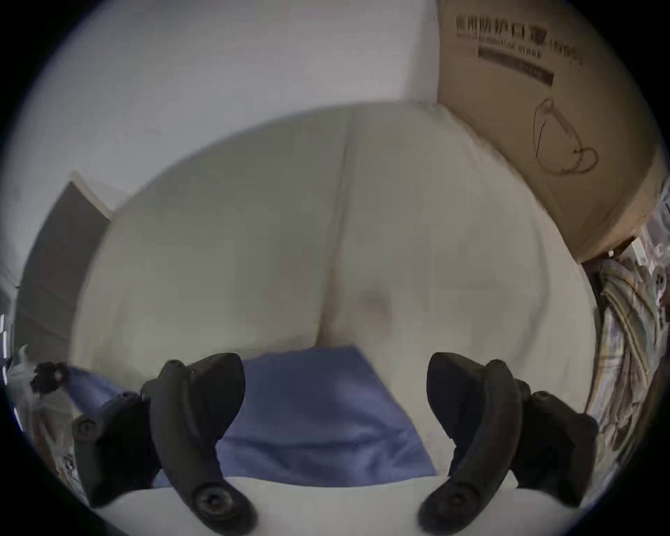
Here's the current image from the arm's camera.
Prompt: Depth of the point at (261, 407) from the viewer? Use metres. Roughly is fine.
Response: 0.14 m

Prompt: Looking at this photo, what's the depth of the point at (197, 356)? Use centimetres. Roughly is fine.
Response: 17 cm

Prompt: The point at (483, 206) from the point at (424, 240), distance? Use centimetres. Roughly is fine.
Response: 11 cm

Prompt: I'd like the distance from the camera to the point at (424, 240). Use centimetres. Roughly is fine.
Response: 19 cm

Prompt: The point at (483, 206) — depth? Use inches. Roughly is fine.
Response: 8 in

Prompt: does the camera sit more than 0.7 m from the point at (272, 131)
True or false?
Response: false

